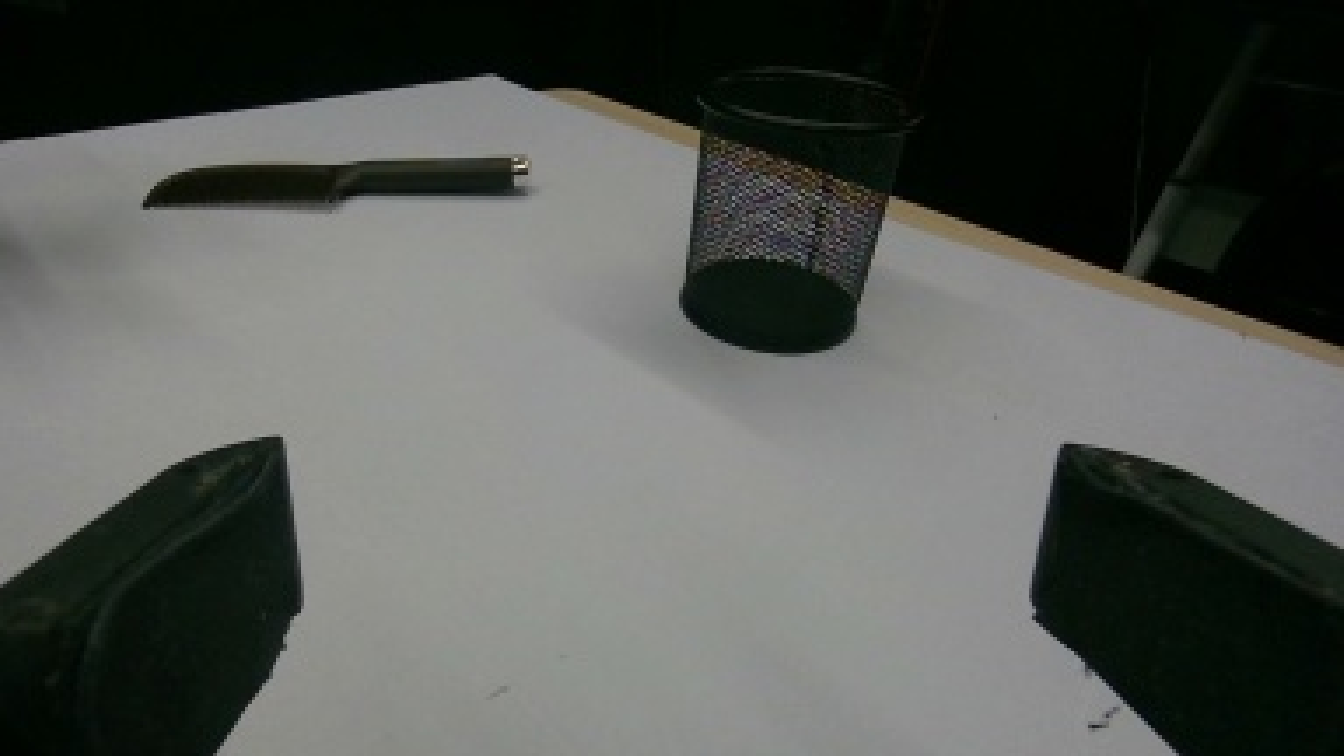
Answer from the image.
direction to move the cup at (806,131) to reach the tool handle at (425,173), left or right: left
The depth of the cup at (806,131) relative to the tool handle at (425,173), from the camera's perspective: closer.
